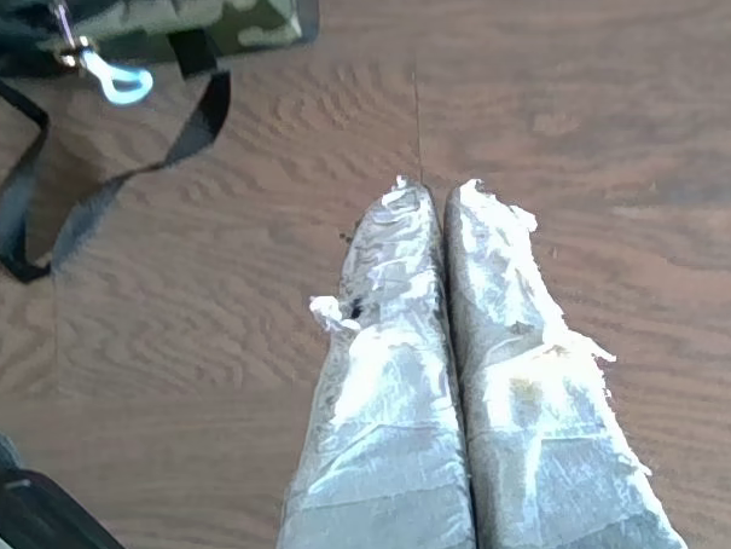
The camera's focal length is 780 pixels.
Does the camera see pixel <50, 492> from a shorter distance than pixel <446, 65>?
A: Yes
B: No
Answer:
A
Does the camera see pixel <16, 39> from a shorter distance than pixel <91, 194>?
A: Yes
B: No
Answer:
A
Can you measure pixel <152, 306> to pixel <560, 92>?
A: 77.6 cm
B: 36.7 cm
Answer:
B
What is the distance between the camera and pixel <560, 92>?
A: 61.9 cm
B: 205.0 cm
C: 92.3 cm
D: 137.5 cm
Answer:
A
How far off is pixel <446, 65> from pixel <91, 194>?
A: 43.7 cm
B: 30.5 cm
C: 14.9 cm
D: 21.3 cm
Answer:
B
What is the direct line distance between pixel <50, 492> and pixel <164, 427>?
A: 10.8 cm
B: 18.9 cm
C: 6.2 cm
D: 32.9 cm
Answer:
B
